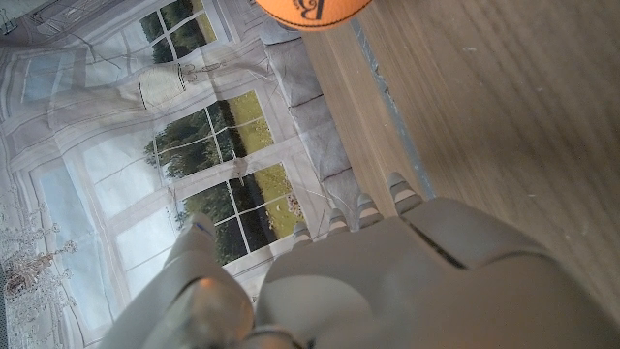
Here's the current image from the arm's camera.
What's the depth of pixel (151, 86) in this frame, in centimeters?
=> That's 55 cm.
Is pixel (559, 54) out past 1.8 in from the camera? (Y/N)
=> Y
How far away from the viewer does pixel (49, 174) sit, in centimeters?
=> Looks like 49 cm.
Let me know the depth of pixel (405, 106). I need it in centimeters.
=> Roughly 20 cm.
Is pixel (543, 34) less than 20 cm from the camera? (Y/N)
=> Y
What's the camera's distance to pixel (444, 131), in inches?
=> Estimated at 6 in.
